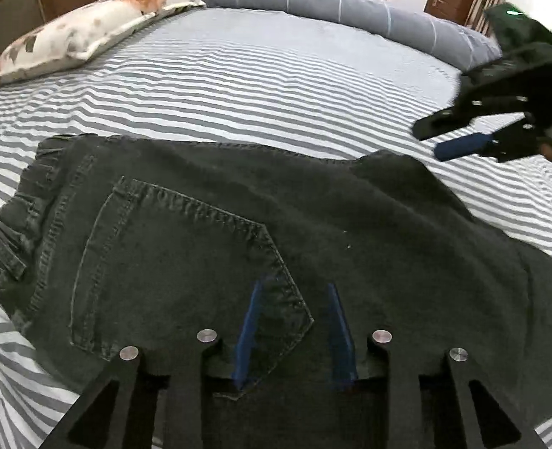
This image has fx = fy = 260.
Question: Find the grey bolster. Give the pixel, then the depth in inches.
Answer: (325, 10), 27.6 inches

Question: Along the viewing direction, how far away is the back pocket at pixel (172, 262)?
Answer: 5.7 inches.

